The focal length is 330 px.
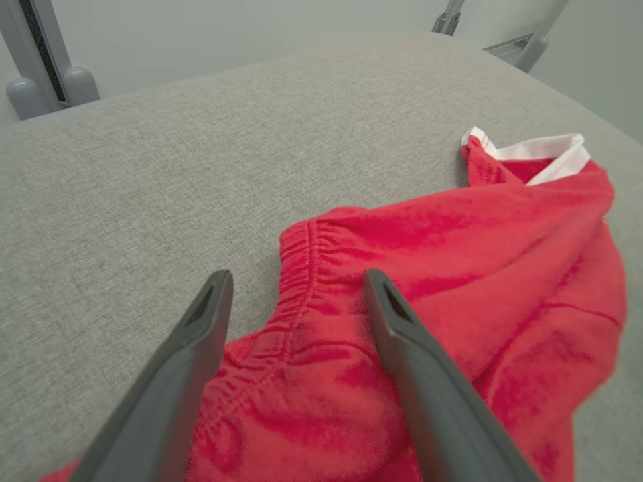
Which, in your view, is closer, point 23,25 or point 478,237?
point 478,237

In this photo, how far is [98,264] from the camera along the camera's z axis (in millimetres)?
140

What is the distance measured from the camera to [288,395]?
9.2cm

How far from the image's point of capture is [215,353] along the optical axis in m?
0.080

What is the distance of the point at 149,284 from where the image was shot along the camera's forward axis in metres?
0.139

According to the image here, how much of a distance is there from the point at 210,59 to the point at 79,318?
0.592 meters

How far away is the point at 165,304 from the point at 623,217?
32.2 centimetres

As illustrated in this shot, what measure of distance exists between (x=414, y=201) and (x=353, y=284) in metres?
0.056

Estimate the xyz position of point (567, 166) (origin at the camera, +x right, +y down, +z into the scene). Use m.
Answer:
(0.151, -0.046, 0.206)

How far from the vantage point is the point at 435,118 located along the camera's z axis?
0.284 m

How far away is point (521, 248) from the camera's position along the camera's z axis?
0.139 metres

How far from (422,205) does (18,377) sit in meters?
0.172

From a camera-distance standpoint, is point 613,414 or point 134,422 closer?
point 134,422

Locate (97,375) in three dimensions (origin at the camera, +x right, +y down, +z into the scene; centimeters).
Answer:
(-8.2, 4.9, 11.2)

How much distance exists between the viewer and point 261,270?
15.4 centimetres

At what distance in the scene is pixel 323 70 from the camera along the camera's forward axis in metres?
0.315

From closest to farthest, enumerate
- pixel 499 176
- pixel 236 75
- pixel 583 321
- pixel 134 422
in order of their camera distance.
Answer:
pixel 134 422 < pixel 583 321 < pixel 499 176 < pixel 236 75

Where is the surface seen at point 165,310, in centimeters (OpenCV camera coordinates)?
(-6.5, 2.9, 13.2)

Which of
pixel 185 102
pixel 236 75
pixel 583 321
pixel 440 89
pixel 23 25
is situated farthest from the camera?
pixel 23 25

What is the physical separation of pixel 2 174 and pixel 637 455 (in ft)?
1.151

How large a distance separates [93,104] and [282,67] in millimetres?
165

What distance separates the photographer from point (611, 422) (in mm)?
152

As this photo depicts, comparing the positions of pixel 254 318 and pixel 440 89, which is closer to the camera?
pixel 254 318
